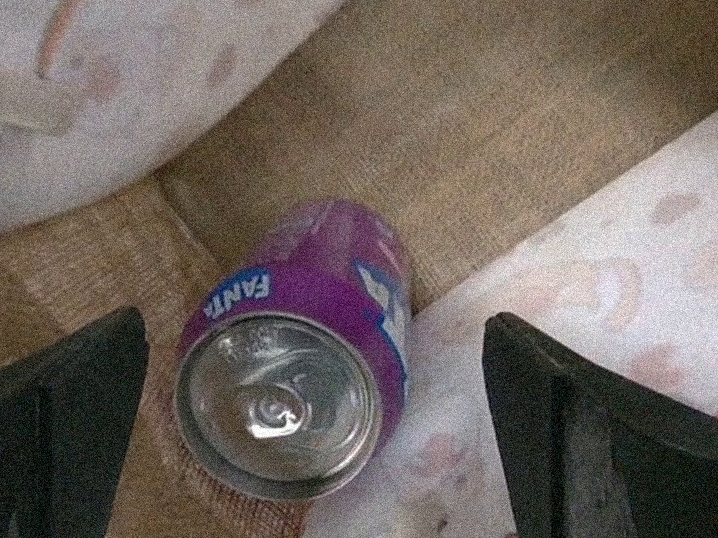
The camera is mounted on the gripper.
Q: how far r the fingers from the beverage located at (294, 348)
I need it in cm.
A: 1.9 cm
